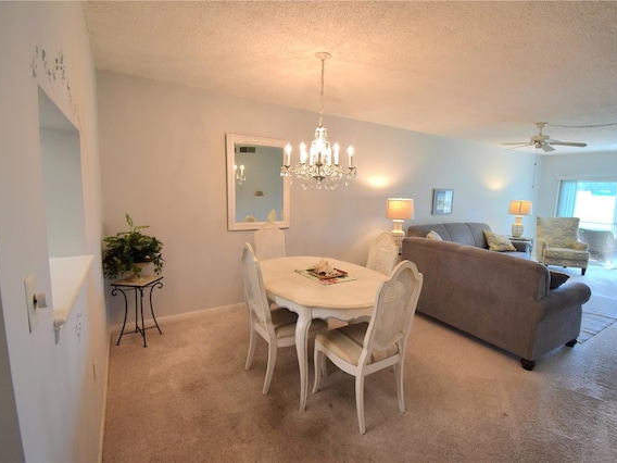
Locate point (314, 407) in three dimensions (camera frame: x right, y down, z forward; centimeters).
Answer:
(4, 115, 199)

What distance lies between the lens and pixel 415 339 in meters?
2.88

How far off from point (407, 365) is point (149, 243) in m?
2.40

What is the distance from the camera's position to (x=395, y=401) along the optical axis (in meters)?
2.03

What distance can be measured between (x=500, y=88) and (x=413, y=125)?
1708mm

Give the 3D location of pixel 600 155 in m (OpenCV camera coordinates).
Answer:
(5.97, -1.54, 5.93)

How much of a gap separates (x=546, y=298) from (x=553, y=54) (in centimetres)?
180

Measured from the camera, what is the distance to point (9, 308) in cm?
60

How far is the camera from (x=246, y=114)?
336cm

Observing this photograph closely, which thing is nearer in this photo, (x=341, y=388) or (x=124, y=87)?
(x=341, y=388)

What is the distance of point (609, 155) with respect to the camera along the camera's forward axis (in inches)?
229

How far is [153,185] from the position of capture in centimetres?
300

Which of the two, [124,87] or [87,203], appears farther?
[124,87]

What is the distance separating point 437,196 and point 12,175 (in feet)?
17.7

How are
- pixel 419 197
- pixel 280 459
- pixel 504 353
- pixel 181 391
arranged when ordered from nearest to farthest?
pixel 280 459 → pixel 181 391 → pixel 504 353 → pixel 419 197

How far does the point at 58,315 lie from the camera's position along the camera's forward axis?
3.06ft

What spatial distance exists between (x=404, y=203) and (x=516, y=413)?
2.71 metres

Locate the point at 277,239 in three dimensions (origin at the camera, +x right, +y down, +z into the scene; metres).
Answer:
(-0.32, 0.09, 3.23)

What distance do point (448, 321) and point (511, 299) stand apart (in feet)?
2.36

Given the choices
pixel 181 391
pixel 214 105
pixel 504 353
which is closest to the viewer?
pixel 181 391

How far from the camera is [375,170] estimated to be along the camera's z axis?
4423 mm

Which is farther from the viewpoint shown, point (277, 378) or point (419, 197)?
point (419, 197)

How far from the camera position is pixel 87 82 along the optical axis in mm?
2078
